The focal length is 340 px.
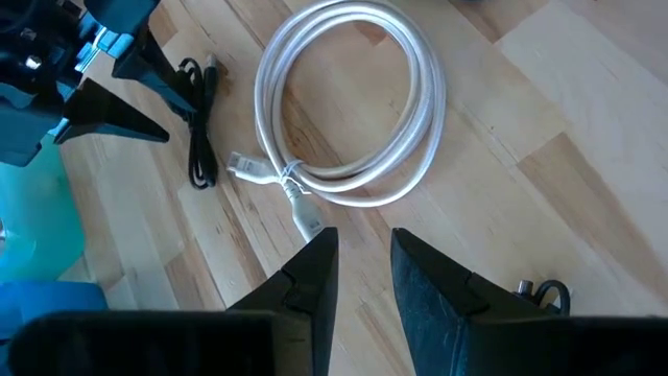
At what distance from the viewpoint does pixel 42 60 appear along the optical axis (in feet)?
0.616

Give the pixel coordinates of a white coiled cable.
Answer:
(350, 104)

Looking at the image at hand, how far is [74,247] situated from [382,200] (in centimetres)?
31.7

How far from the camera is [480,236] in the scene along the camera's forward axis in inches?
7.99

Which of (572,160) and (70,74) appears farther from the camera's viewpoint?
(70,74)

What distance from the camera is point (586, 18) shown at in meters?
0.198

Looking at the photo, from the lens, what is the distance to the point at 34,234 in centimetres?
30.0

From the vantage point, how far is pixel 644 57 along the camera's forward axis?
0.605ft

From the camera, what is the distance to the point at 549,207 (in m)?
0.191

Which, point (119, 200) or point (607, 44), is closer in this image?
point (607, 44)

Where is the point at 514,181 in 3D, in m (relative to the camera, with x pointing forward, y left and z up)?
(0.200, -0.106, 0.006)

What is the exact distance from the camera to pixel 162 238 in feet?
0.992

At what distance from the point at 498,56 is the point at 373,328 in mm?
193

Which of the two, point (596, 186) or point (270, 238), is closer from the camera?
point (596, 186)

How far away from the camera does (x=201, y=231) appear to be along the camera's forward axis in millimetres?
286

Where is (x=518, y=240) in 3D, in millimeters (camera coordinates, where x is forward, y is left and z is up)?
(195, -106, -29)

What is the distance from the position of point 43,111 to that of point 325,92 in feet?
0.579

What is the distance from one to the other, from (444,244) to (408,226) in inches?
0.98
